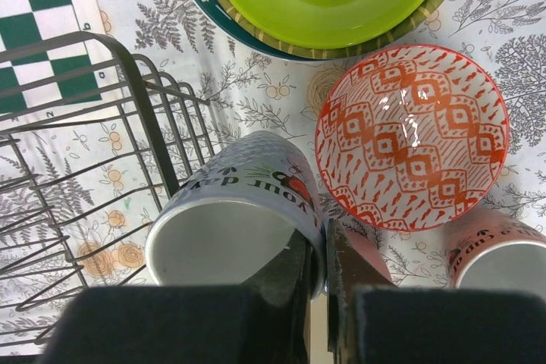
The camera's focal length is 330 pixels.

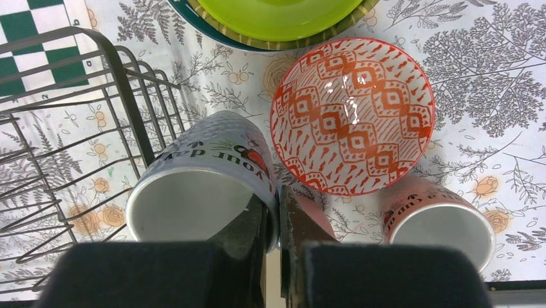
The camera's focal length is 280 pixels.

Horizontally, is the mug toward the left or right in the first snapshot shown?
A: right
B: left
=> A
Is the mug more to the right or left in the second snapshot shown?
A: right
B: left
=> A
